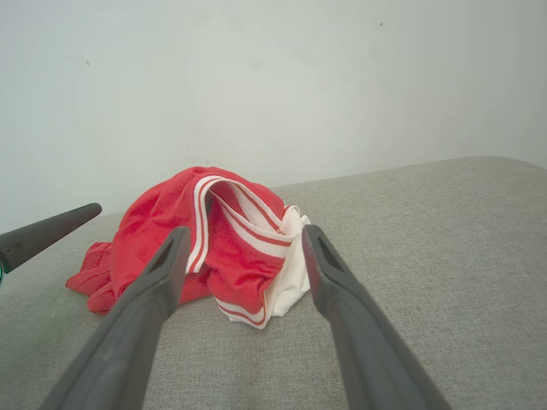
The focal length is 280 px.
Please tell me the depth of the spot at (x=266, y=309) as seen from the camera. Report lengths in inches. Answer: I'd say 8 inches.
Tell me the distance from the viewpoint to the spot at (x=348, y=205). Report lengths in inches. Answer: 14 inches.
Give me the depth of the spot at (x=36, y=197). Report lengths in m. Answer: That's 0.67 metres.
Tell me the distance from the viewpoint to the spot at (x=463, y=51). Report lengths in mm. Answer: The spot at (x=463, y=51) sits about 533 millimetres away.
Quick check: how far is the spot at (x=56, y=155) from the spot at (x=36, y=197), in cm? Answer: Roughly 15 centimetres.
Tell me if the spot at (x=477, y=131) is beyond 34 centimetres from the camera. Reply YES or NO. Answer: YES
